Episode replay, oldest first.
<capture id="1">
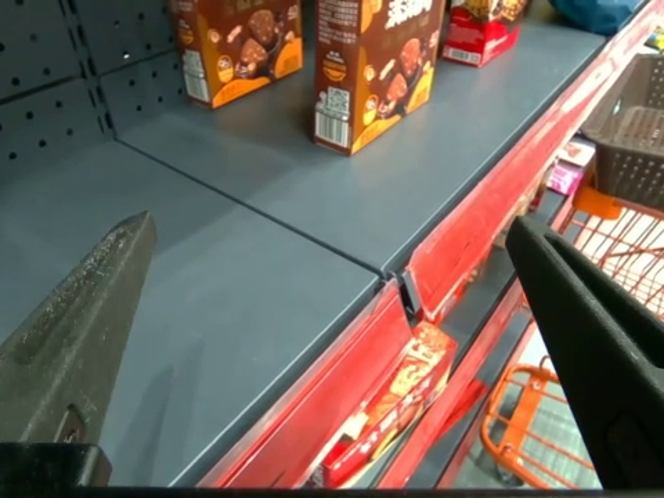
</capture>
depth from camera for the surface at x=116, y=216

around 29.9 centimetres

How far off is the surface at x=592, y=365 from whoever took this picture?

around 9.2 centimetres

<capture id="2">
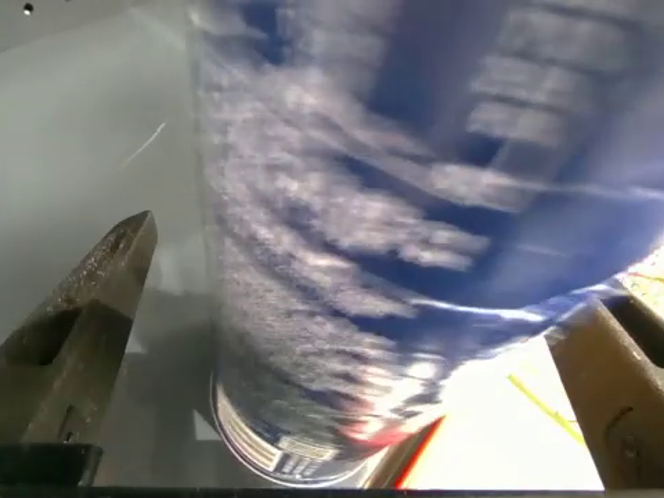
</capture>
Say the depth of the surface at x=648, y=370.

around 8.2 centimetres

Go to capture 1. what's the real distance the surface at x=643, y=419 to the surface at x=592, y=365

around 1.4 centimetres

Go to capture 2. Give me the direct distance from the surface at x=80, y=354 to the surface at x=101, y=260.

around 2.5 centimetres

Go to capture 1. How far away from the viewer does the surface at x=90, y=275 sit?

around 9.3 centimetres

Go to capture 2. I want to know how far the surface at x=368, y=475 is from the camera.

around 15.6 centimetres

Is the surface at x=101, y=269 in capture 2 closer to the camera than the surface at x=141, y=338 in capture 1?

yes

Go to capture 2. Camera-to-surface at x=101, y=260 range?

around 9.7 centimetres

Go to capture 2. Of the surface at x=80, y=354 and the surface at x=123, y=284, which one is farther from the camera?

the surface at x=123, y=284

